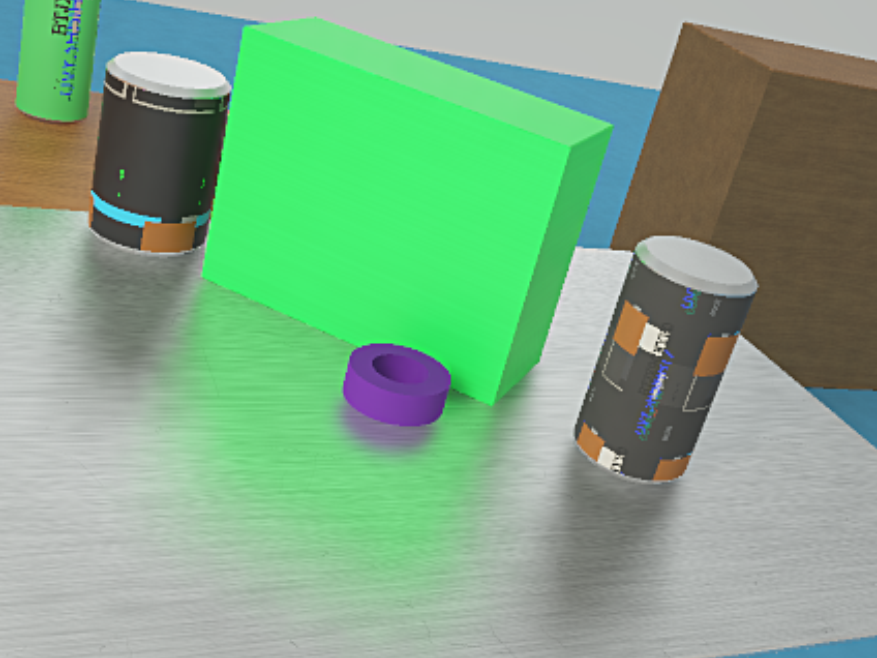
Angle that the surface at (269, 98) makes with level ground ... 90 degrees
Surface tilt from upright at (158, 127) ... 0 degrees
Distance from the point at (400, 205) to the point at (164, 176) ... 15.6 cm
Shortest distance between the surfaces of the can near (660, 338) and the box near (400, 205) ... 4.7 cm
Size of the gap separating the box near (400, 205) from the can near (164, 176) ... 2.2 cm
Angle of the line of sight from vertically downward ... 65 degrees
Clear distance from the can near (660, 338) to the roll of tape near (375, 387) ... 7.4 cm
